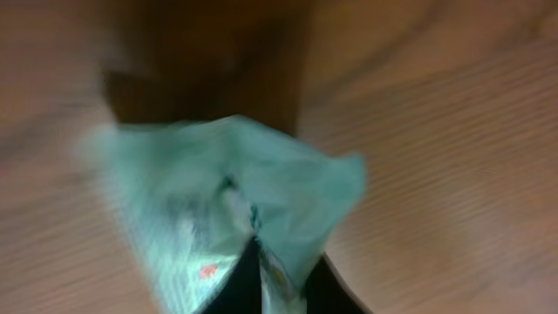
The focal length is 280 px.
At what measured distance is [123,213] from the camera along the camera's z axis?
0.101m

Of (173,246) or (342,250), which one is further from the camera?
(342,250)

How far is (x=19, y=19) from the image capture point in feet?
0.213

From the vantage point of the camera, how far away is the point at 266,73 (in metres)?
0.083

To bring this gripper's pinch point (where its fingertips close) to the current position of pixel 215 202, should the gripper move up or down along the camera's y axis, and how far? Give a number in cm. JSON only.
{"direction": "up", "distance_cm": 1.8}

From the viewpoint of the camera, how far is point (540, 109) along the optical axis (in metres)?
0.109

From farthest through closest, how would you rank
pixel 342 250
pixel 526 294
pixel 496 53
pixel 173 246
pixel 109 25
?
pixel 526 294, pixel 342 250, pixel 173 246, pixel 496 53, pixel 109 25

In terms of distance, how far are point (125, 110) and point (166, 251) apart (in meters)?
0.062

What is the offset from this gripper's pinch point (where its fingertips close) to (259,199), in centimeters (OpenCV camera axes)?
(-0.6, -2.0, 0.5)

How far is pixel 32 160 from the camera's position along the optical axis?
0.277 feet

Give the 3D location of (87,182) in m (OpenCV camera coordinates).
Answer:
(-0.062, 0.009, 0.092)

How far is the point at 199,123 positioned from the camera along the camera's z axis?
8.8cm

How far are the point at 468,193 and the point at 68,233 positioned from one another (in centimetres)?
16.8

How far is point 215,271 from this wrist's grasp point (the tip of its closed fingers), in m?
0.038

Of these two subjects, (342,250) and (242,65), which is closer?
(242,65)

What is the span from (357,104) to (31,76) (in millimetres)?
92

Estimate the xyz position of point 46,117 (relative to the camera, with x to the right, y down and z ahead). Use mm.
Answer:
(-64, -11, 78)

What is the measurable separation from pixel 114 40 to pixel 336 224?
0.106 metres

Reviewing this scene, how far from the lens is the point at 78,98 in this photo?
0.252ft

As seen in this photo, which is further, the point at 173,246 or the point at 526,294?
the point at 526,294

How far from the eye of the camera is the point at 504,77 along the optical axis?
9.8 centimetres

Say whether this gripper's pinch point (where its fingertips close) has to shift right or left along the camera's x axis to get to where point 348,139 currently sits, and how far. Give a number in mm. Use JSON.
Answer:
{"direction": "right", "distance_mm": 26}

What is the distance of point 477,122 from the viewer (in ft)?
0.352

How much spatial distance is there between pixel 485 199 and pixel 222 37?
14.0 centimetres

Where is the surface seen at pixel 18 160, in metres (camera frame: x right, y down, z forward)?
(-0.077, 0.002, 0.084)

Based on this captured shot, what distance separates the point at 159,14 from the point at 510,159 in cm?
14.6

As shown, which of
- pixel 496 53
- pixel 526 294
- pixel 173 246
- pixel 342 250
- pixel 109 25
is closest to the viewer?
pixel 109 25
